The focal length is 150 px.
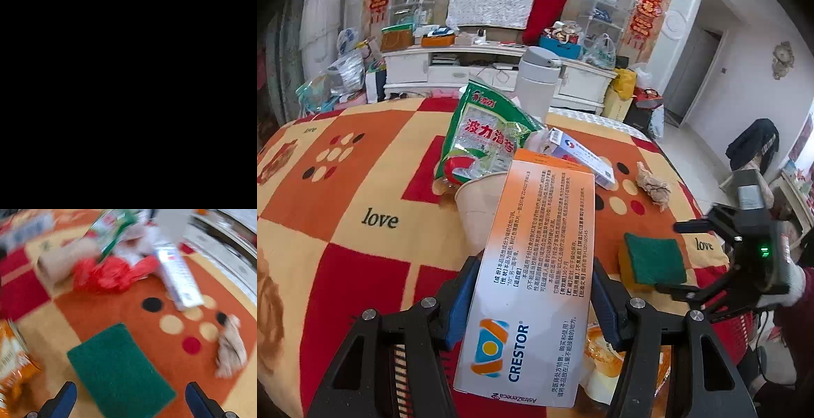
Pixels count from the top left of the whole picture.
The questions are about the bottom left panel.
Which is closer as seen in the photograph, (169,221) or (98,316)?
(98,316)

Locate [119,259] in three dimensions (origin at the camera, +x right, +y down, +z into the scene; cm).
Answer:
(-1.3, -7.8, 21.0)

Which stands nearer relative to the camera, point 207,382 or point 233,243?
point 207,382

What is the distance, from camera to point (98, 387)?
117mm

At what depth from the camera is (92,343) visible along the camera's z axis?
139 millimetres

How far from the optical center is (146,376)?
4.98 inches

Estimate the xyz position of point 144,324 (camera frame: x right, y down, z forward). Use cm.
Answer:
(2.1, 1.5, 19.7)

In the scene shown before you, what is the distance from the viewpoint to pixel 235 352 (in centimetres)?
15.5

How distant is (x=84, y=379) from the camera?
0.392ft

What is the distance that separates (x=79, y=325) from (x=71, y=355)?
0.192 ft

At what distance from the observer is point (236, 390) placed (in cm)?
15.7

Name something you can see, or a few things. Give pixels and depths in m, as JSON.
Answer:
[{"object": "red plastic bag", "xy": [109, 275], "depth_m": 0.198}, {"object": "green scouring sponge", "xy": [121, 376], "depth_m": 0.124}, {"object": "crumpled tissue", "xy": [230, 347], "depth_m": 0.165}]

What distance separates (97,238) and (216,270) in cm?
30.4

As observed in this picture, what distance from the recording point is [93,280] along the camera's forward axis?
0.647 ft

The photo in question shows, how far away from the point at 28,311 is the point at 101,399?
0.164 m

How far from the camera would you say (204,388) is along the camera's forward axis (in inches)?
6.02

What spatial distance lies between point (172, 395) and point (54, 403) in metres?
0.100

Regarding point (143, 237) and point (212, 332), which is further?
point (143, 237)
